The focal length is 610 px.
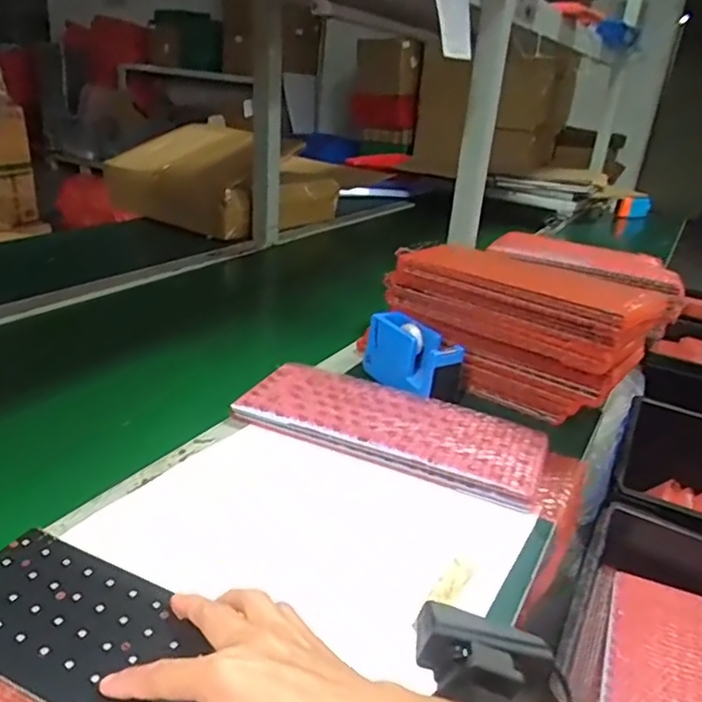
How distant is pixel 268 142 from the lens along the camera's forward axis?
4.105 ft

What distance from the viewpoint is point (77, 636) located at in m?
0.366

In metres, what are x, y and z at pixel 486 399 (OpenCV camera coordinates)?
(0.168, 0.060, 0.762)

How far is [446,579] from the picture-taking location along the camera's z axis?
0.463 meters

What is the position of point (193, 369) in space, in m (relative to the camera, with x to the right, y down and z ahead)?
(-0.293, 0.035, 1.148)

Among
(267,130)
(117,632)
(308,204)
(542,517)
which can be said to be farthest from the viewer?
(308,204)

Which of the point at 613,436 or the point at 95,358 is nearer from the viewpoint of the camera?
the point at 95,358

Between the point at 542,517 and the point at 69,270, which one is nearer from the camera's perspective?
the point at 542,517

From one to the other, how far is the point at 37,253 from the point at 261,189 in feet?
2.201

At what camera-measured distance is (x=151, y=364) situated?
1095 millimetres

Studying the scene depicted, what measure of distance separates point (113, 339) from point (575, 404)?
0.746m

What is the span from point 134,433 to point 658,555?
885 mm

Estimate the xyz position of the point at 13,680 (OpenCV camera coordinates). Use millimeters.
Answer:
(-185, 181, 337)

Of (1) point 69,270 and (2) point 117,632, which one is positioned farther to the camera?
(1) point 69,270

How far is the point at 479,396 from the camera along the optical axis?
764mm

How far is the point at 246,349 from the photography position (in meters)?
1.222

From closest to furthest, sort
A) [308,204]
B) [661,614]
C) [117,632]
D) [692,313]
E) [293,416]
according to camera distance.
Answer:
1. [117,632]
2. [293,416]
3. [661,614]
4. [308,204]
5. [692,313]

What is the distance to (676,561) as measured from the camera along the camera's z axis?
0.948 m

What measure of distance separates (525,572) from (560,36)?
1353mm

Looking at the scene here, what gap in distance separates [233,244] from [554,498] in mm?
951

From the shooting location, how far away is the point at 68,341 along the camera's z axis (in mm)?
977

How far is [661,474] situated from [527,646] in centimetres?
127.6

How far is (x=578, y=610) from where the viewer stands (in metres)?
0.757
